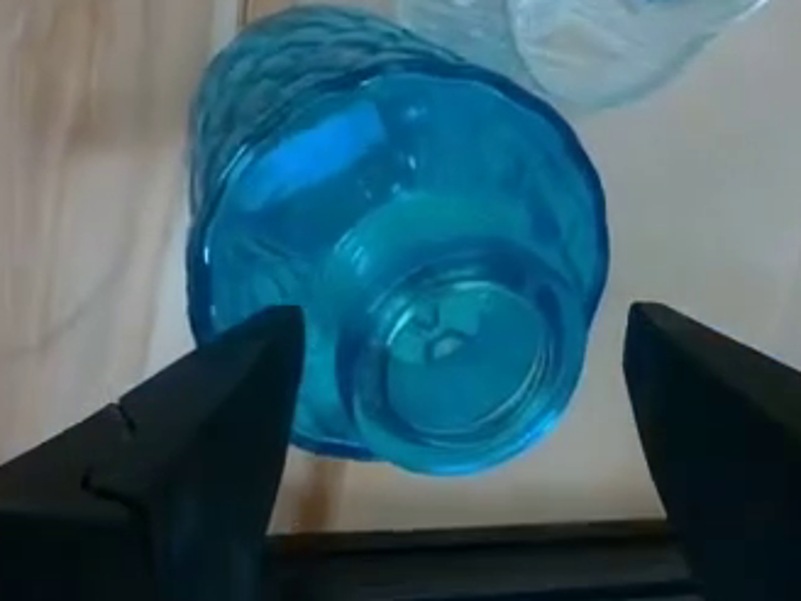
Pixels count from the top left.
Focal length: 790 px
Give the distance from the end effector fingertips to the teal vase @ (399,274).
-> 0.6 inches
